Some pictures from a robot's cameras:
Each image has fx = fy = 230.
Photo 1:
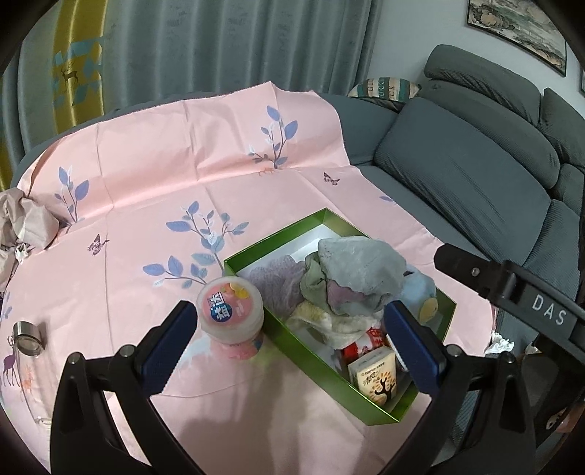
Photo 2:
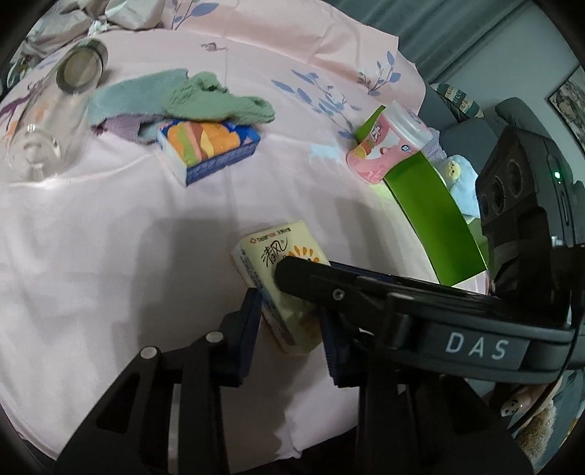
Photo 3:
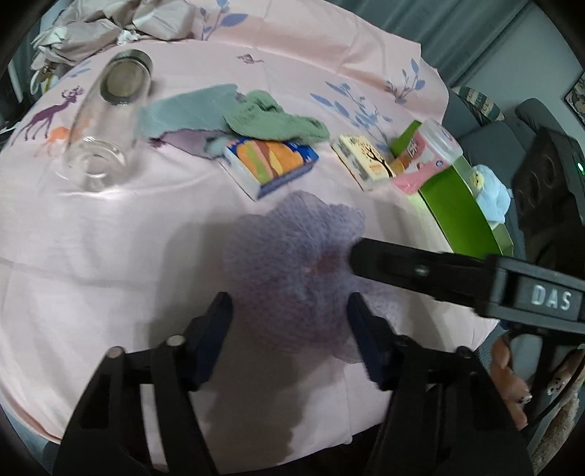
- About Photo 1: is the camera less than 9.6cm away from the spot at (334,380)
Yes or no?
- no
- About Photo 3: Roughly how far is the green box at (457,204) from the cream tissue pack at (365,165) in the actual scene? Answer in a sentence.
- Going straight from the green box at (457,204) to the cream tissue pack at (365,165) covers 15.5cm.
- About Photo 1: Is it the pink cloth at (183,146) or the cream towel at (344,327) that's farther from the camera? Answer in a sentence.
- Measured from the camera, the farther of the pink cloth at (183,146) and the cream towel at (344,327) is the pink cloth.
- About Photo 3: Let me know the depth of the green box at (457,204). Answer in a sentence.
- From the lens, the green box at (457,204) is about 25.0cm away.
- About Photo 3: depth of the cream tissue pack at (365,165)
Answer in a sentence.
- The estimated depth of the cream tissue pack at (365,165) from the camera is 22.8cm.
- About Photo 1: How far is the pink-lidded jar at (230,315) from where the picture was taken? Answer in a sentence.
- Looking through the camera, the pink-lidded jar at (230,315) is about 18.3cm away.
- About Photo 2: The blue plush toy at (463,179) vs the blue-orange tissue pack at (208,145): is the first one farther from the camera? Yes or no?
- yes
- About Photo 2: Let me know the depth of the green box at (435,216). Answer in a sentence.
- The distance from the camera to the green box at (435,216) is 24.3cm.
